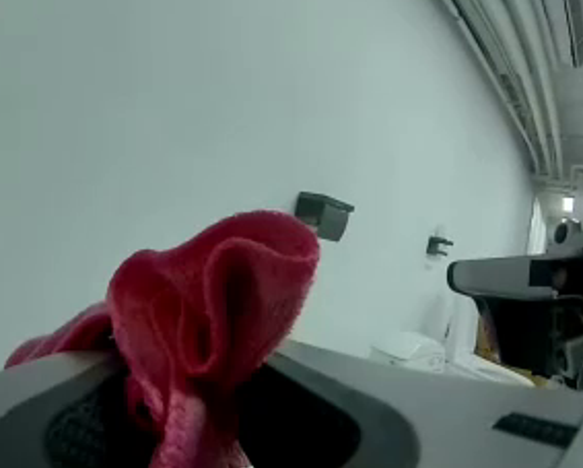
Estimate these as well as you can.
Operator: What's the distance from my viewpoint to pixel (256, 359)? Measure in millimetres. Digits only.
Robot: 88
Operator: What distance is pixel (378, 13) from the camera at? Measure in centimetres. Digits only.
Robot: 116.7
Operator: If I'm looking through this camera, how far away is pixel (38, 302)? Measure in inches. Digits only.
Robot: 21.1
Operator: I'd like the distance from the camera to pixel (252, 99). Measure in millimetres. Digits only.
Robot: 818
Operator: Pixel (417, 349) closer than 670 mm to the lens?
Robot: No
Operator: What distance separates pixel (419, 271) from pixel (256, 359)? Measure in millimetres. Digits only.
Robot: 1749
